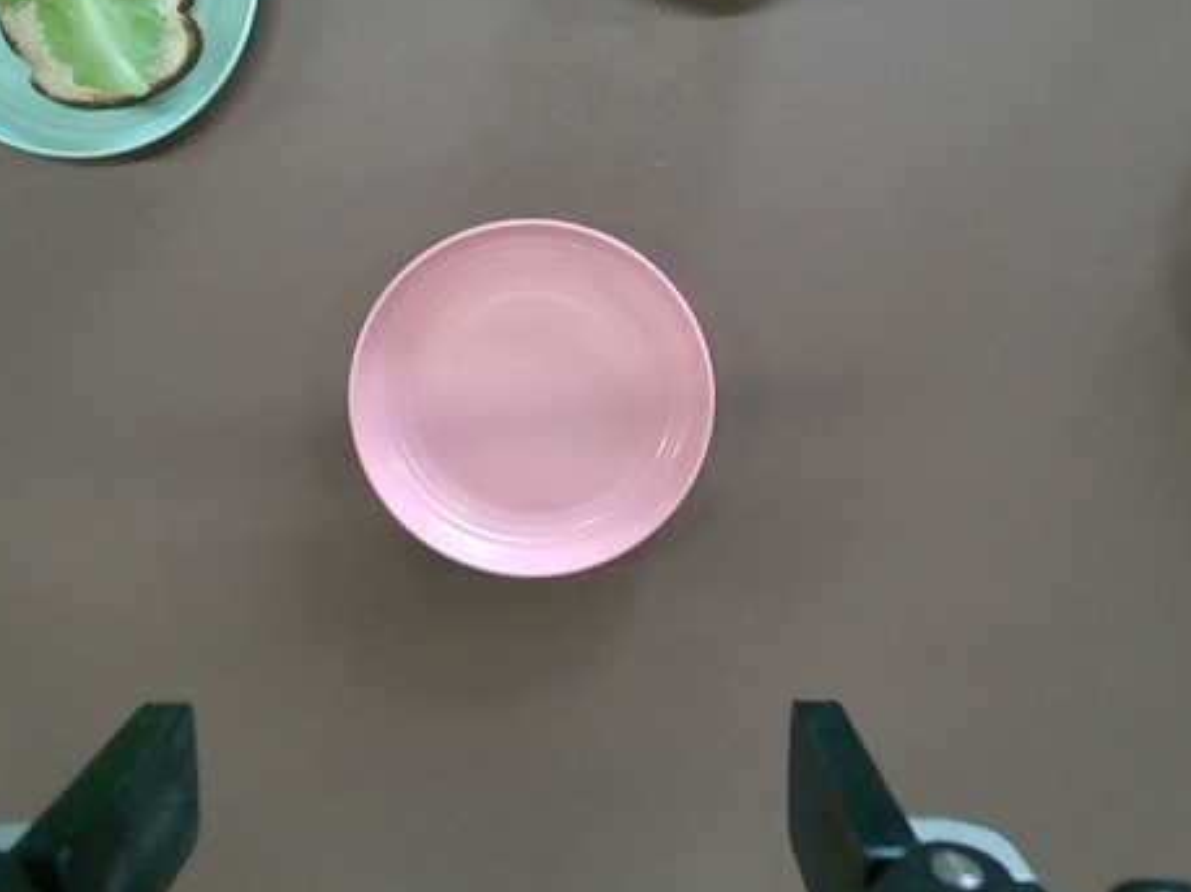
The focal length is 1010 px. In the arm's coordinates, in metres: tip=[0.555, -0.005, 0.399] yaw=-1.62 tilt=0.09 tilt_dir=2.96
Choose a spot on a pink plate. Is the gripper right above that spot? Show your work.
Pink plate: pixel (531, 378)
Where the gripper would land: (549, 329)
Offset right in the picture ≈ -0.010 m
Offset up in the picture ≈ -0.028 m
Picture right, in the arm's axes = (cos(yaw), sin(yaw)) = (cos(-1.62), sin(-1.62)) = (-0.049, -0.999)
Picture up, in the arm's axes = (-sin(yaw), cos(yaw)) = (0.999, -0.049)
Move = offset right × picture right + offset up × picture up = -0.010 × (-0.049, -0.999) + (-0.028) × (0.999, -0.049) = (-0.027, 0.011) m
Goal = tip + move = (0.555, -0.005) + (-0.027, 0.011) = (0.528, 0.006) m
Distance to move = √((-0.027)² + 0.011²) = 0.029 m
Lined up (within 0.02 m)? 0.029 ≥ 0.02, so no
